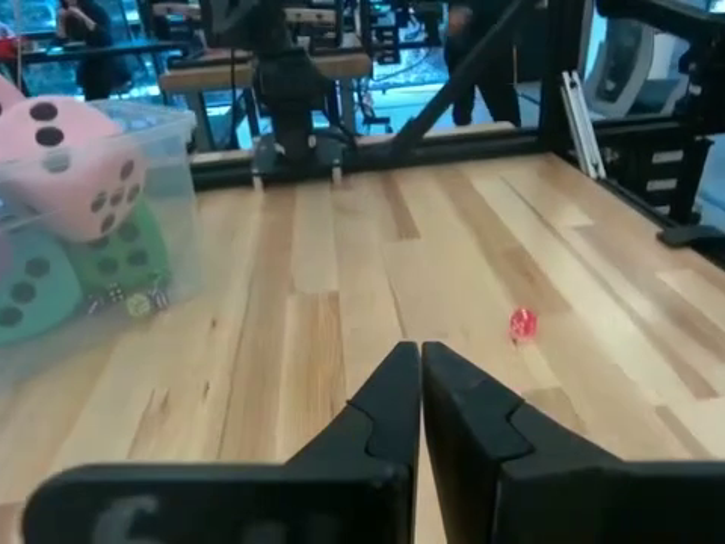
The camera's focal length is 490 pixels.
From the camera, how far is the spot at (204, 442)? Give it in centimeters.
Its depth is about 29.2 centimetres.
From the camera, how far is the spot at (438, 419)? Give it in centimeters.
Its depth is about 8.5 centimetres.
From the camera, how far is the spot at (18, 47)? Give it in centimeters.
Its depth is about 383.6 centimetres.
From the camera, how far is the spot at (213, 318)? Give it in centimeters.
Its depth is about 40.6 centimetres.
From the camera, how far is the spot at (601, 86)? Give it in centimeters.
Its depth is about 204.6 centimetres.
